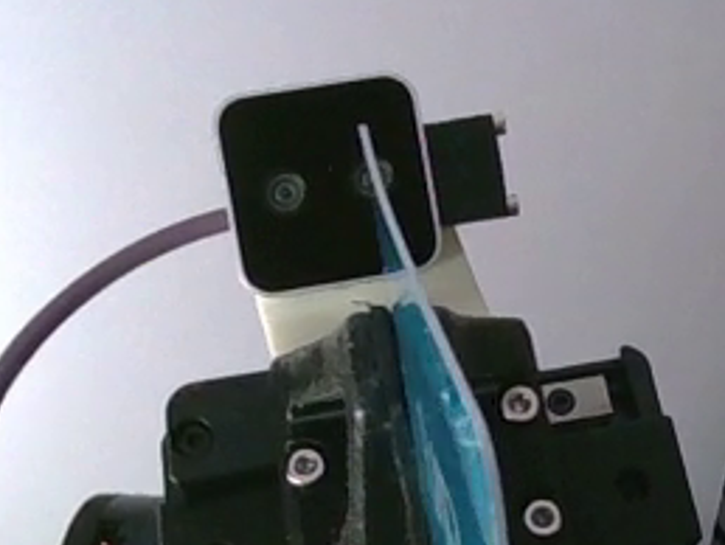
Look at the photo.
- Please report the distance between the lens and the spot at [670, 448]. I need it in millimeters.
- roughly 211 millimeters
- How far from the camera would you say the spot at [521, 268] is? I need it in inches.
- roughly 26.2 inches
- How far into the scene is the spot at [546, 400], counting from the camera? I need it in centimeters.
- roughly 21.8 centimeters
